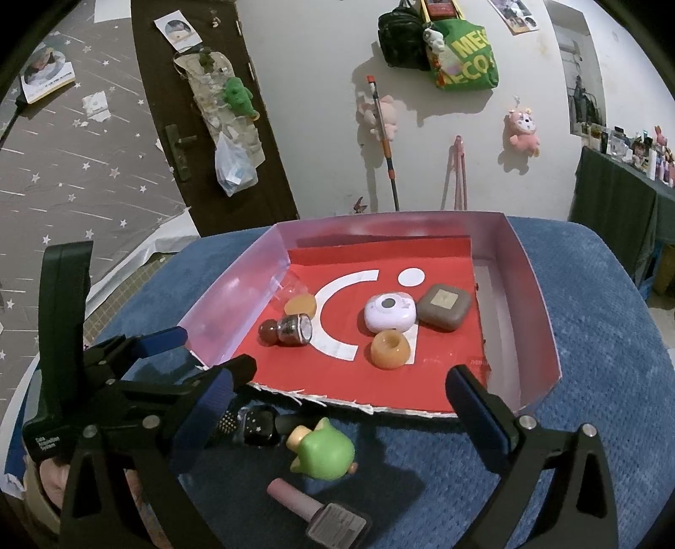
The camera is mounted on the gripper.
Of the point at (257,94) and the point at (446,341), the one farther from the camera is the point at (257,94).
Of the point at (144,240) and the point at (186,240), the camera is closer to the point at (144,240).
From the lens, the point at (241,268) is about 310 mm away.
Relative to the camera, the point at (319,102) sits at a depth of 1149 mm.
